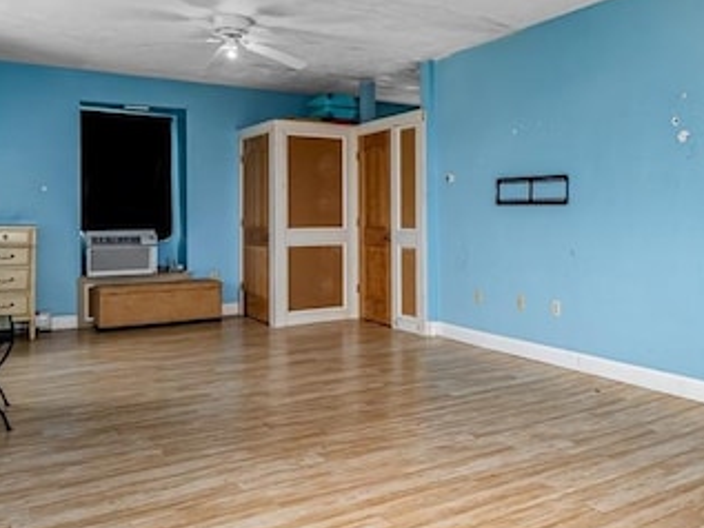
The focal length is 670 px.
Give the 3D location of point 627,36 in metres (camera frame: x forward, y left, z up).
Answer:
(4.15, -1.86, 1.54)

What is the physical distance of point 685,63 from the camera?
375 cm

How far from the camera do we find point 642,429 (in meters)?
3.34

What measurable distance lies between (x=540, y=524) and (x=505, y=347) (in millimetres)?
3135

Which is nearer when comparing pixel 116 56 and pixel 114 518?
pixel 114 518

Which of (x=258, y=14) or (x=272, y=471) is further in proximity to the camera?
(x=258, y=14)

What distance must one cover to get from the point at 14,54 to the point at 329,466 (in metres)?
5.59

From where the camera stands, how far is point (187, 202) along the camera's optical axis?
7.98 m

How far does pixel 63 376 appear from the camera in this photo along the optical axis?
5244mm

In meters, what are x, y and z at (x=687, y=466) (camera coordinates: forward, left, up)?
(2.81, -1.49, -0.91)

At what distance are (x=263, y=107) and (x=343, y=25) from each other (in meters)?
3.10

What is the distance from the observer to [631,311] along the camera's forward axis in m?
4.23

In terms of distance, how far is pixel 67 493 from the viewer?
302 centimetres

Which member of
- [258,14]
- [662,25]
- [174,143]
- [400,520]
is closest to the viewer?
[400,520]

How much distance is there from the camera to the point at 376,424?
3688mm

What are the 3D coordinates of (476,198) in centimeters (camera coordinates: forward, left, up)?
(581, -113, 59)

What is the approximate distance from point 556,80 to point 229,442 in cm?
337

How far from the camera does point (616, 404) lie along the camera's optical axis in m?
3.81

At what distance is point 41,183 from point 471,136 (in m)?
4.46

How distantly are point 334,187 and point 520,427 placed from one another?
174 inches

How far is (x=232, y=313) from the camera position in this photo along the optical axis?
321 inches

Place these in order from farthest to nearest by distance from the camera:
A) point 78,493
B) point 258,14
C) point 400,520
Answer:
point 258,14
point 78,493
point 400,520

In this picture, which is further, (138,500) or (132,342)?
(132,342)
